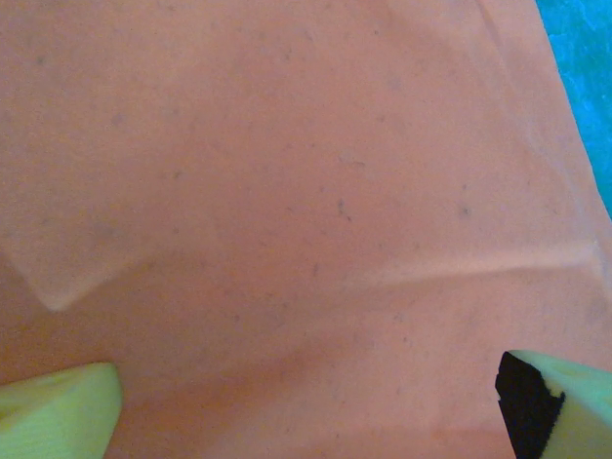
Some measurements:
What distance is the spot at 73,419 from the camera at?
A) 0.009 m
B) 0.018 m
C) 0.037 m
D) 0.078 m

D

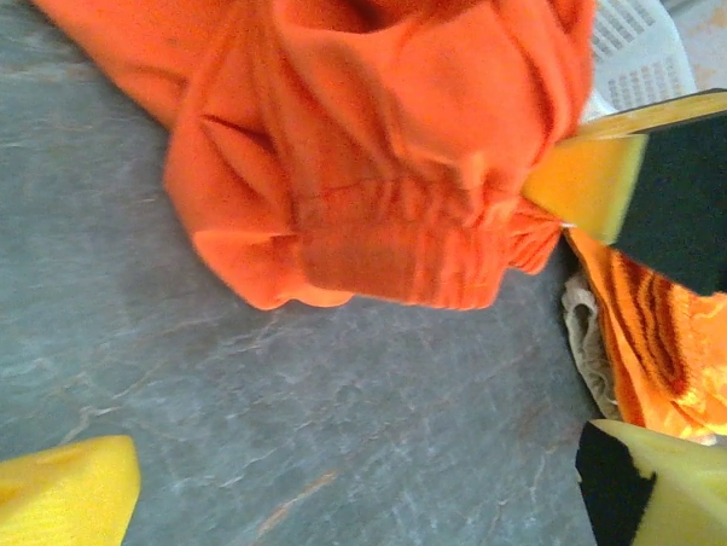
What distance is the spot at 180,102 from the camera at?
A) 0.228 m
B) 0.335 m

A

